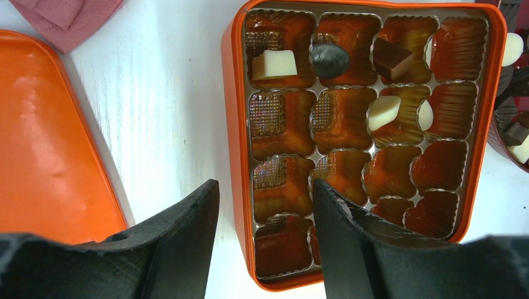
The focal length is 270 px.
I want a half-size crop that includes the part of the pink cloth at <67, 20>. Which half do I discard, left or right?
Answer: right
If you listed the objects in the order a Hebrew reader scans a line, which comes first, the white block at <274, 63> or the orange lid?
Answer: the white block
To find the orange lid in a copy of this photo flipped top-to-bottom, should you look on the right or left?
Answer: left
